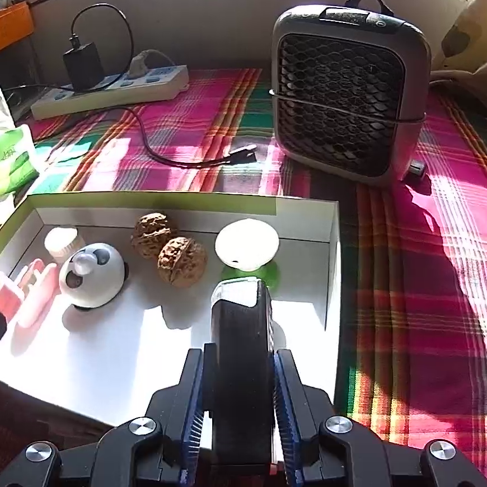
<question>Which way, right or left in the camera view, would the fan at column 350, row 93 need to slide to close the horizontal gap with the walnuts at column 181, row 262? Answer in JSON.</question>
<answer>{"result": "left"}</answer>
<question>Would `dist(the power strip at column 115, row 90) > dist(the fan at column 350, row 93)` evaluate to true, with dist measured from the camera? Answer in JSON.</question>
<answer>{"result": "yes"}</answer>
<question>If a pan meant to centre the bright plaid cloth at column 462, row 289 went the wrong way, which edge of the view would the bright plaid cloth at column 462, row 289 drift toward, right or left? Answer in JSON.</question>
<answer>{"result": "right"}</answer>
<question>From the camera's view, which way should the power strip at column 115, row 90 be slid if it is meant to get closer to the fan at column 350, row 93 sideways: left or right? Answer in JSON.</question>
<answer>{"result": "right"}</answer>
